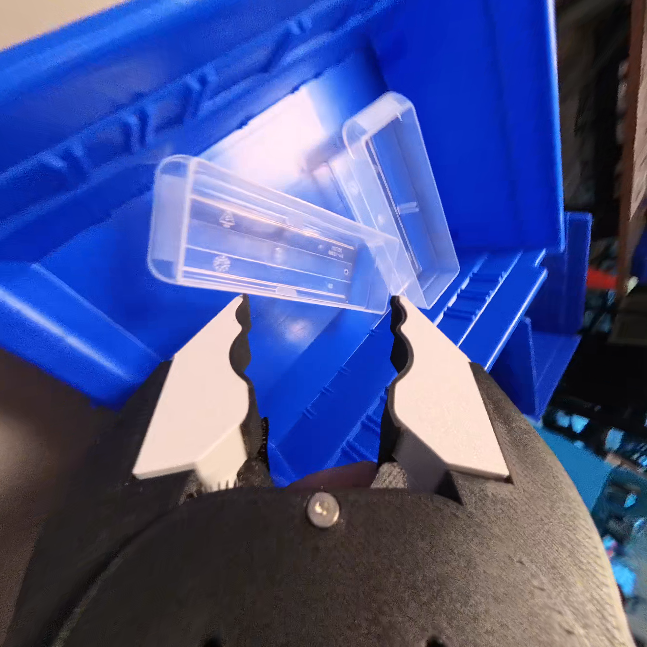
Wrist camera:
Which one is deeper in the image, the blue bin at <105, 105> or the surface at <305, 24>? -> the surface at <305, 24>
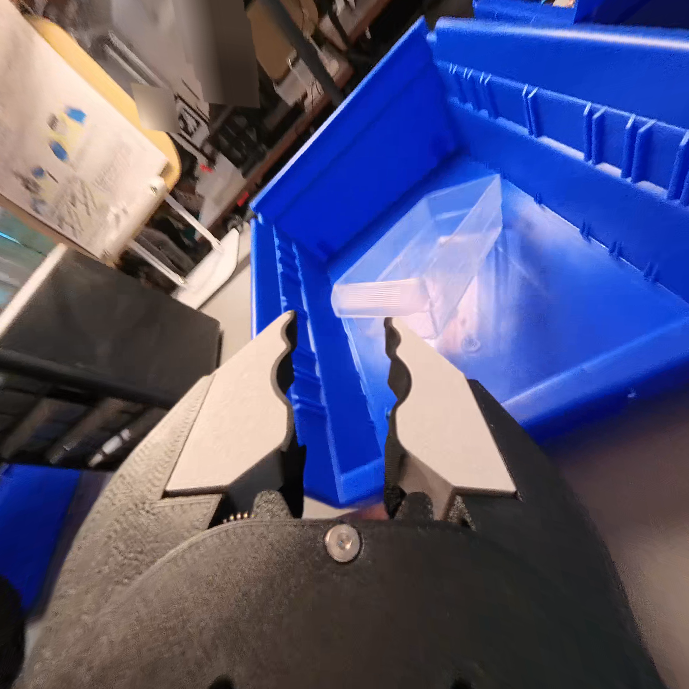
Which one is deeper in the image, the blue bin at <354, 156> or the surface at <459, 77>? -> the blue bin at <354, 156>
